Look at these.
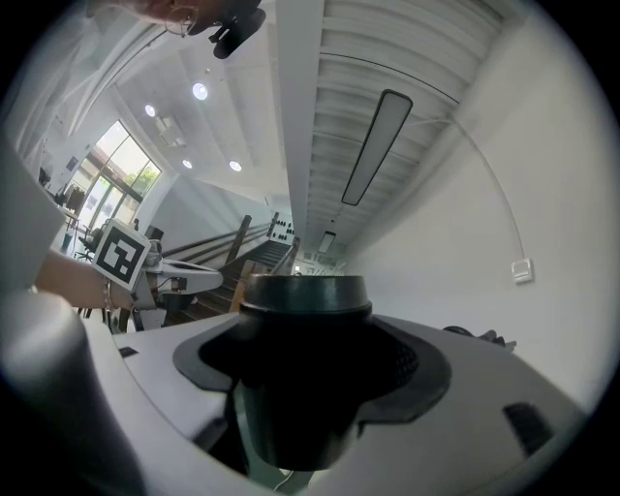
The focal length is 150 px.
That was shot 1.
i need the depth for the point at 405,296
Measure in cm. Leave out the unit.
108.6

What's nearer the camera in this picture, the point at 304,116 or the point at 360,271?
point at 304,116

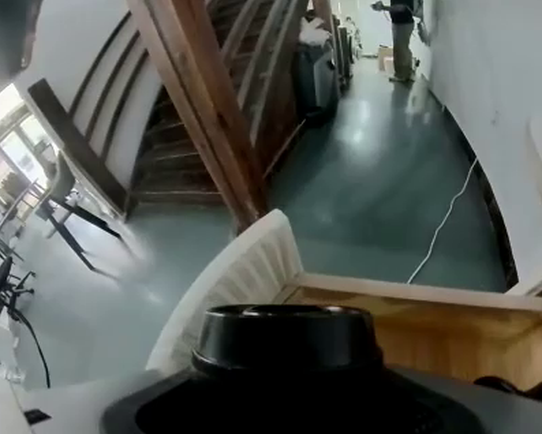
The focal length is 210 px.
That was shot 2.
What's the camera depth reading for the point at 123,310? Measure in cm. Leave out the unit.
105.1

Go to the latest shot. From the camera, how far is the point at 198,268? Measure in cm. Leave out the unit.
111.3

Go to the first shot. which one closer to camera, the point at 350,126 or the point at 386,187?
point at 350,126

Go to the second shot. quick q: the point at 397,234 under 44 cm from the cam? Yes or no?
no

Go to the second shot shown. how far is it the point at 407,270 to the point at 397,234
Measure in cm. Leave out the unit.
21.5

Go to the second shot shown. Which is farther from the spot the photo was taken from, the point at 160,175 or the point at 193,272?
point at 160,175

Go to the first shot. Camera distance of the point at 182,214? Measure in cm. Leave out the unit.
173.4

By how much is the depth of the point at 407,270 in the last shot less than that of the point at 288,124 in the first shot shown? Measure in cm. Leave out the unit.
33.0

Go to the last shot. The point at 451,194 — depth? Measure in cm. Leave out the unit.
102.3

